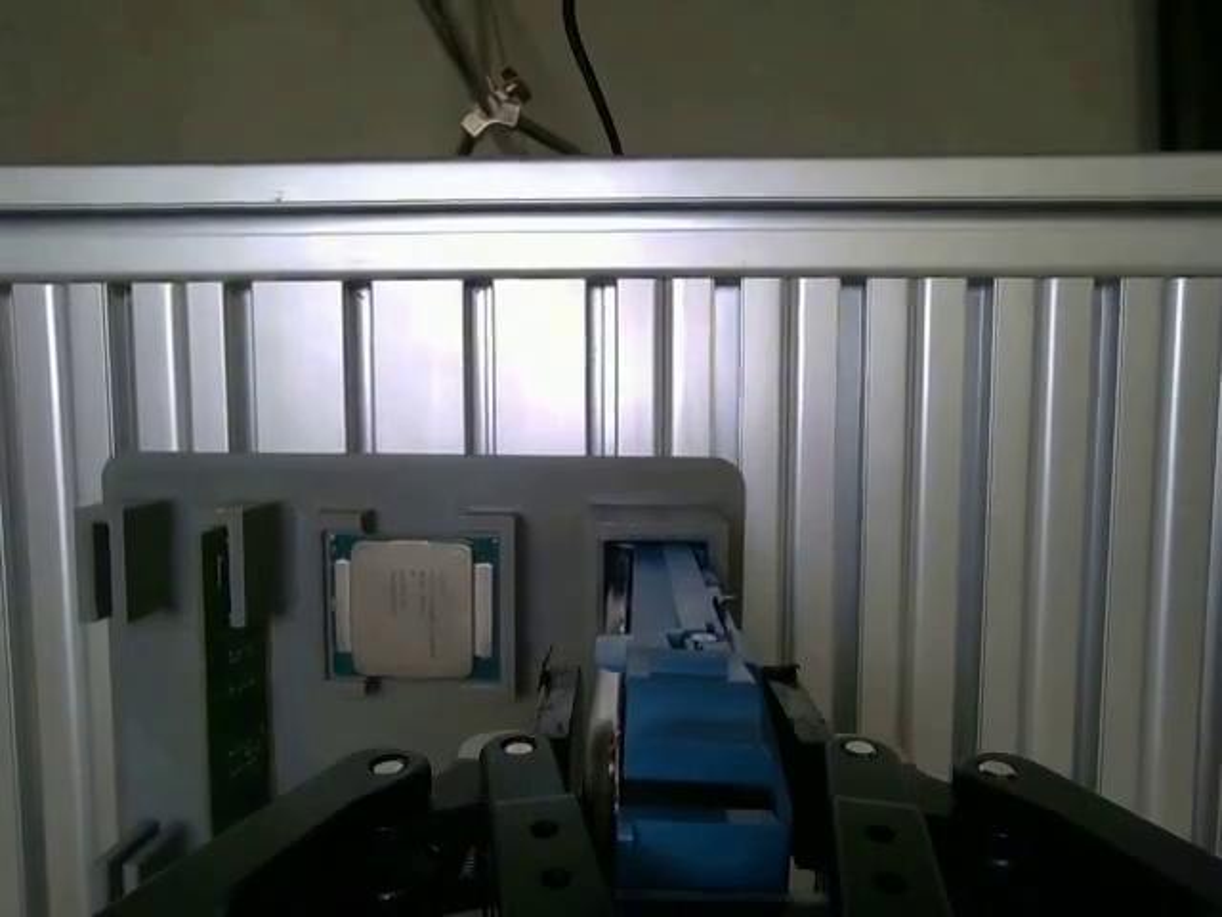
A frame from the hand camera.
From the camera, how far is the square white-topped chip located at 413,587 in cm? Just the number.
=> 22.4
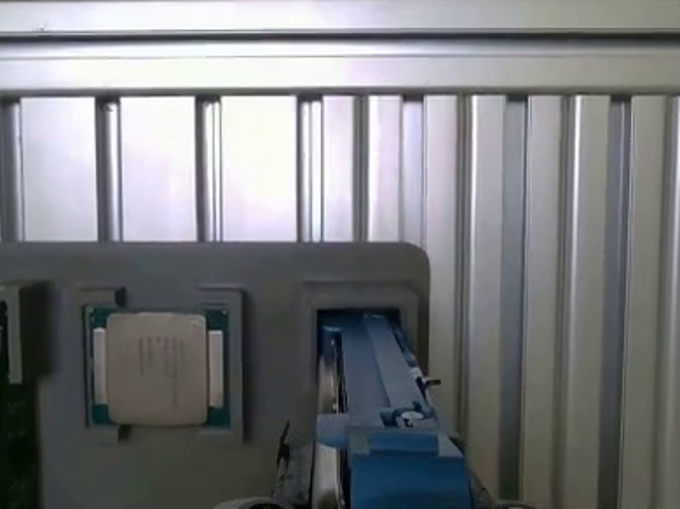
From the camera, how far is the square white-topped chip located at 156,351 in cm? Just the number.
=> 25.1
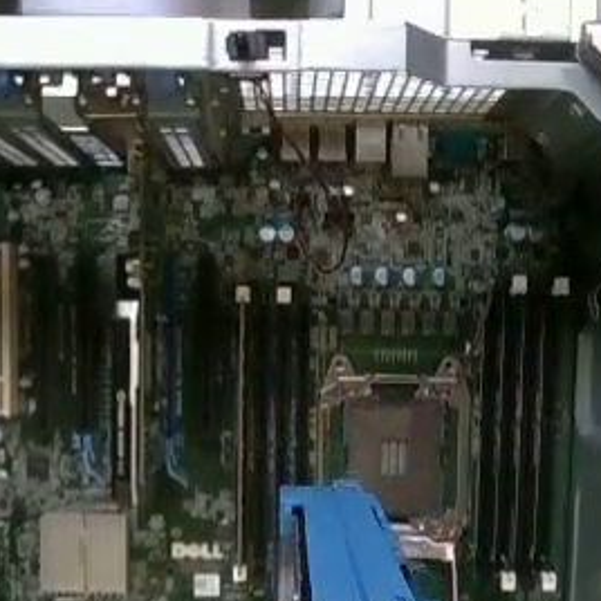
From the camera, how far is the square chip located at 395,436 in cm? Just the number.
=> 45.6
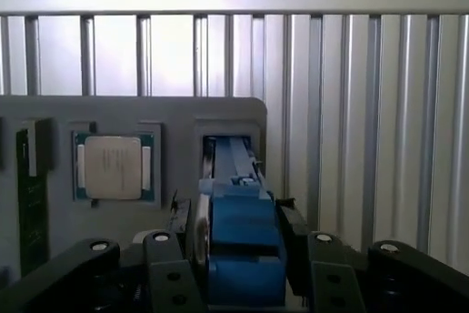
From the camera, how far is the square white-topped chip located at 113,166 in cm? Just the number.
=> 23.3
